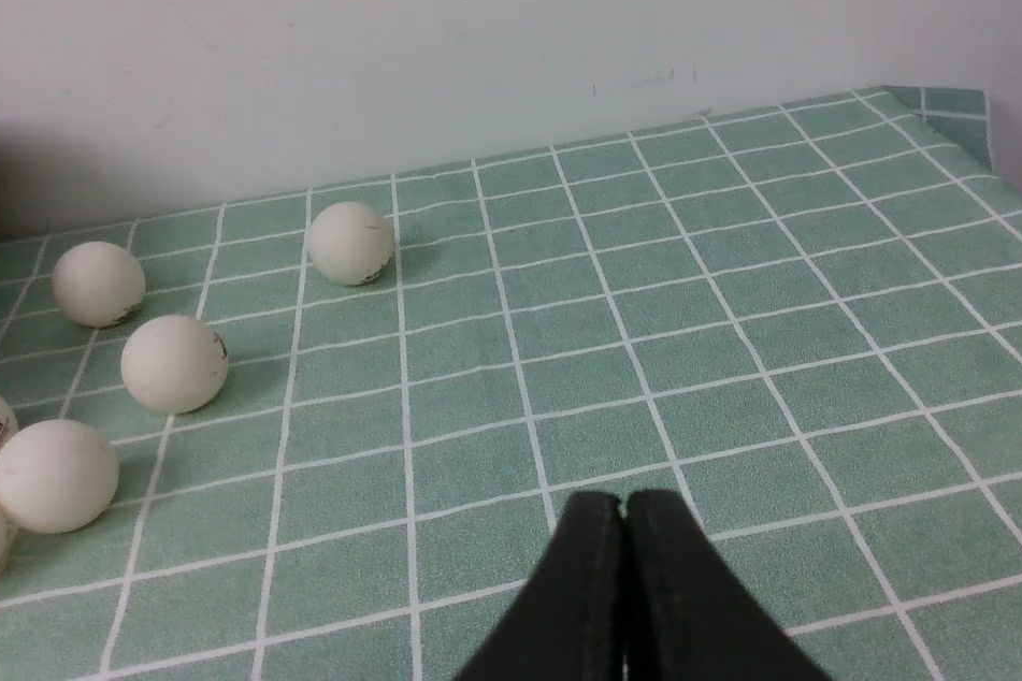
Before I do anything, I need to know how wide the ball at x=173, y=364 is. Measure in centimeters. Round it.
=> about 4 centimeters
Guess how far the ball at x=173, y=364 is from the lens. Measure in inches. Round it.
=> about 15 inches
